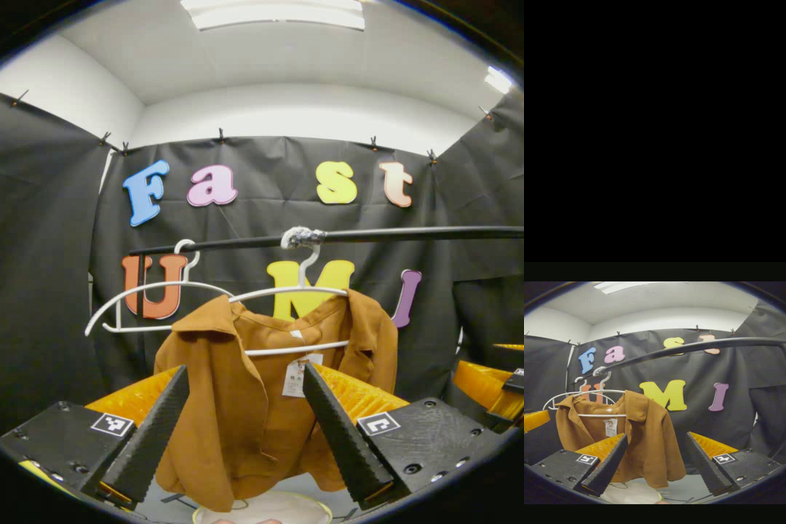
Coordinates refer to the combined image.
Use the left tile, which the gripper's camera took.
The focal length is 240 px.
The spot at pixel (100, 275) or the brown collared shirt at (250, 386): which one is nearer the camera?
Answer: The brown collared shirt at (250, 386) is closer.
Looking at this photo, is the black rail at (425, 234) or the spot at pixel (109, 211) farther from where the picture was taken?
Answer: It's the spot at pixel (109, 211).
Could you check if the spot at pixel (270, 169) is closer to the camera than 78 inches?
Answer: yes
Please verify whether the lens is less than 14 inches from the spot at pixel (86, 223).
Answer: no
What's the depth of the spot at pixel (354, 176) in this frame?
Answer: Somewhere near 30.0 inches.
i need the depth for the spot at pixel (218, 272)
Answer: Close to 30.4 inches.
